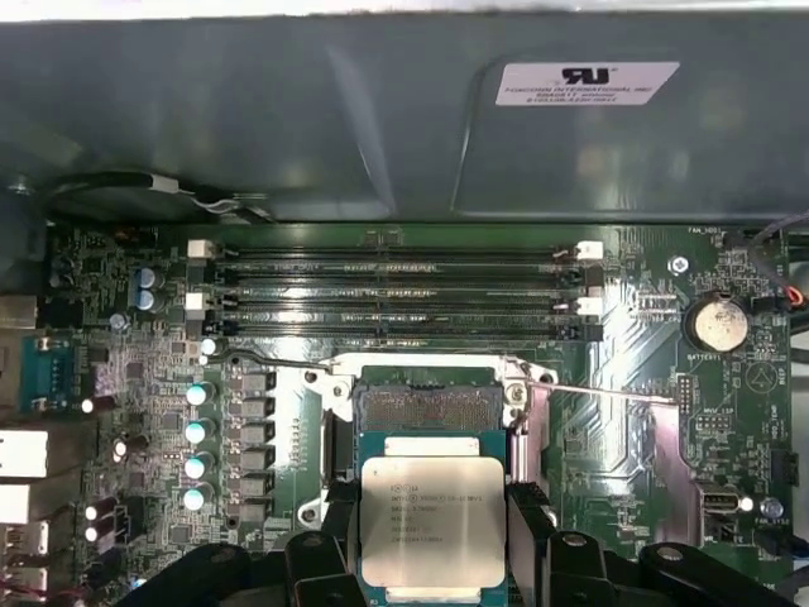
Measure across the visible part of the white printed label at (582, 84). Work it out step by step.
Real size ~ 3.1 cm
Opposite edges: (501, 84), (663, 84)
Size in the image = 663 - 501 = 162 px
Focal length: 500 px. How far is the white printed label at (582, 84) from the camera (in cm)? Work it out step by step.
Distance from the camera = focal length * real size / size in the image = 500 * 3.1 / 162 = 9.6 cm
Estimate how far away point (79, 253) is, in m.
0.214
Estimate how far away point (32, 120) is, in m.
0.117
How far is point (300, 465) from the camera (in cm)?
20.5
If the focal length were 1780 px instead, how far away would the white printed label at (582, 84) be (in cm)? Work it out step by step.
Distance from the camera = focal length * real size / size in the image = 1780 * 3.1 / 162 = 34.1 cm
